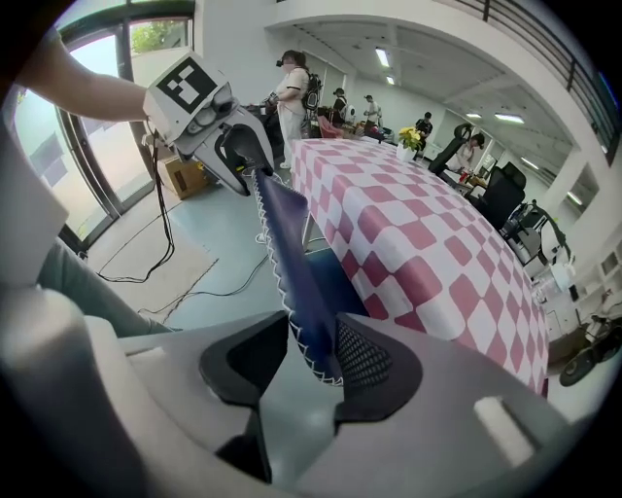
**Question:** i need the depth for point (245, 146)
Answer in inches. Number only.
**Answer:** 7.9

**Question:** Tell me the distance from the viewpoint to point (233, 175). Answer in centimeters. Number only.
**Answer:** 18.0

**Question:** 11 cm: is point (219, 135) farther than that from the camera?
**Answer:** Yep

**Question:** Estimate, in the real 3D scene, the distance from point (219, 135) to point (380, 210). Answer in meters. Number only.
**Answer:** 0.311

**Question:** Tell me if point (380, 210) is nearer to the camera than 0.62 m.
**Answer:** Yep

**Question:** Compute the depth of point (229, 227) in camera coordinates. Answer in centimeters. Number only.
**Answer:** 120.4

